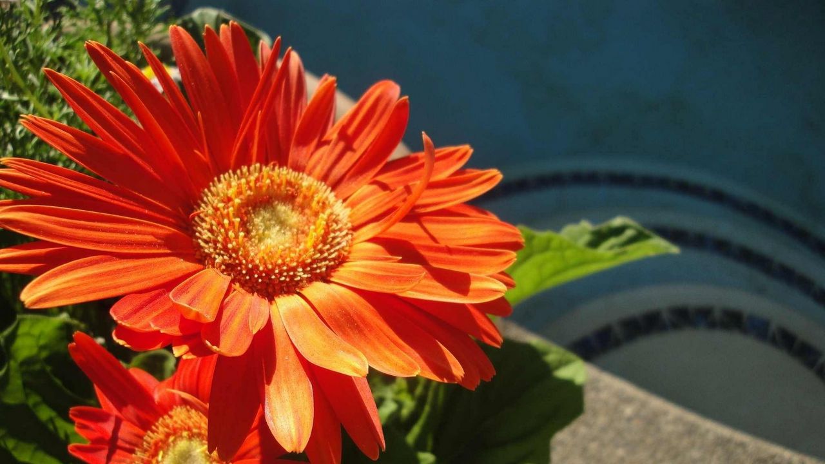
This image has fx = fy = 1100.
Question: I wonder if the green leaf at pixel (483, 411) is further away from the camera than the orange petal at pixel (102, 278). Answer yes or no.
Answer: Yes.

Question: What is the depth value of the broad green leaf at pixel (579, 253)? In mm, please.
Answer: The broad green leaf at pixel (579, 253) sits about 246 mm away.

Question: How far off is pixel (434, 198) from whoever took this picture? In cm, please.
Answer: The camera is 20.9 cm from pixel (434, 198).

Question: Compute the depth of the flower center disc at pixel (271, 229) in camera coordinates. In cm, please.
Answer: Approximately 22.5 cm.

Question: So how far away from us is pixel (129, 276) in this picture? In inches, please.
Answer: The camera is 7.2 in from pixel (129, 276).

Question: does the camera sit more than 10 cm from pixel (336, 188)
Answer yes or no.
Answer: Yes.

